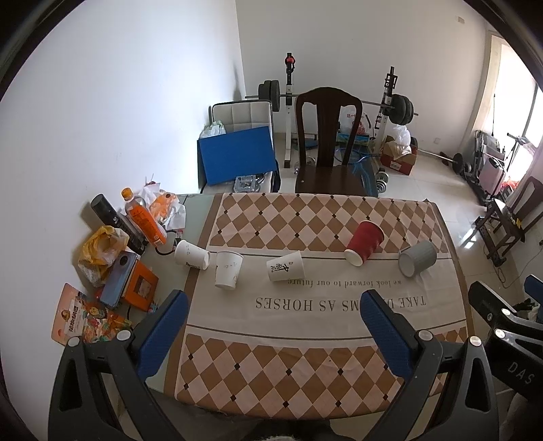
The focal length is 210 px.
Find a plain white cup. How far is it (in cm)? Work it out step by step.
Position in the image: (191, 254)
Opposite edges: (189, 266), (195, 245)
Size in pixels = sqrt((195 - 189)^2 + (266 - 245)^2) = 22 px
Physical size: about 6.0 cm
Distance = focal length * physical size / size in pixels = 210 * 6.0 / 22 = 57.3 cm
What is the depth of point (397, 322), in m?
0.079
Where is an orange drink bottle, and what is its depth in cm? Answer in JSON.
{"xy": [144, 217], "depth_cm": 51.9}
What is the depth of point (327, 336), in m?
0.445
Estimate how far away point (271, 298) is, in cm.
51.4
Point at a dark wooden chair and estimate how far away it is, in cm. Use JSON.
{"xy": [327, 142], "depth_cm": 123.7}
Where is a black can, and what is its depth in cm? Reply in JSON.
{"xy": [115, 221], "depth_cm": 47.5}
